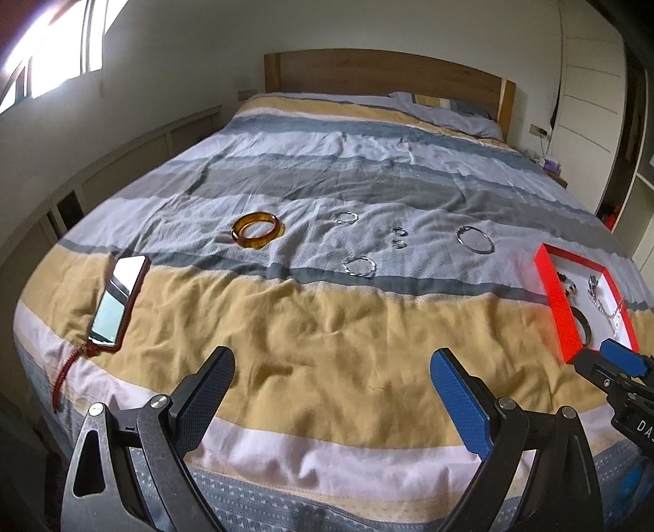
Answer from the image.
In the comparison between pixel <469, 339> and pixel <380, 82>, the closer to the camera is pixel <469, 339>.
Pixel <354, 73> sits 1299 millimetres from the camera.
From where the picture was taken, pixel <324, 426> is about 173 millimetres away.
Looking through the camera, pixel <453, 182> is about 534 millimetres away.
